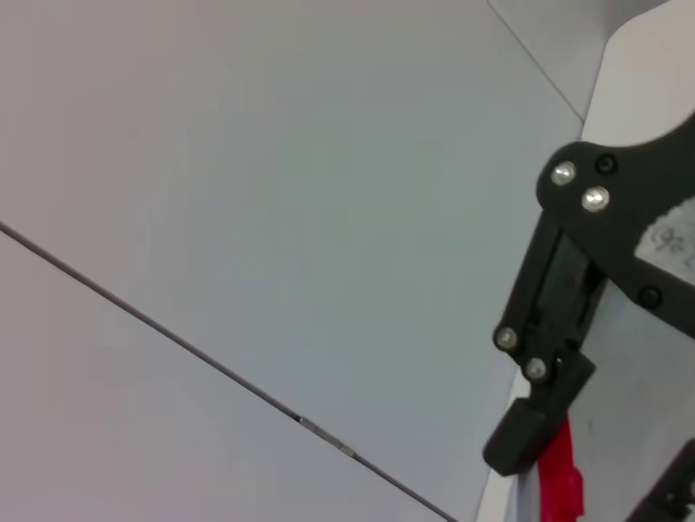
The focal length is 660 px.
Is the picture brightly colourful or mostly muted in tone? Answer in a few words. Mostly muted, greyish tones
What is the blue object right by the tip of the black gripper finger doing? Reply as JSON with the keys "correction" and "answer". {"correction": "The object by the tip of the black finger is red, not blue.", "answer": "It is next to the fingertip, partly hidden behind it."}
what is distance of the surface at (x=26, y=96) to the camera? 308mm
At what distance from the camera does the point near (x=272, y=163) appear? 385mm
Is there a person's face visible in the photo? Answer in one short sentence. No, there is no face in view.
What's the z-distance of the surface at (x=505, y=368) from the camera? 488mm
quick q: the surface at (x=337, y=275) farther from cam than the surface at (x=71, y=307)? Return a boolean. true
